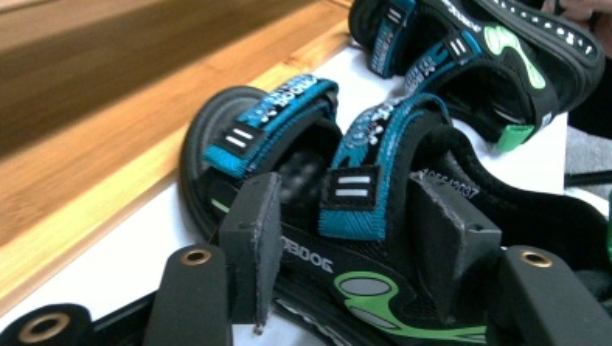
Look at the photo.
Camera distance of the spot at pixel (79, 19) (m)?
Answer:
The spot at pixel (79, 19) sits about 0.266 m away.
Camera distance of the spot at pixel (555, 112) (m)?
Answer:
The spot at pixel (555, 112) sits about 0.226 m away.
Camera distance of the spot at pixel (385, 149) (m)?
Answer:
The spot at pixel (385, 149) sits about 0.099 m away.
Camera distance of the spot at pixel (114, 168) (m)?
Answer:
The spot at pixel (114, 168) sits about 0.176 m away.
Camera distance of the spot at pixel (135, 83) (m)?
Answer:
The spot at pixel (135, 83) sits about 0.225 m away.
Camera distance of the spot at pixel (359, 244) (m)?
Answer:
The spot at pixel (359, 244) sits about 0.108 m away.
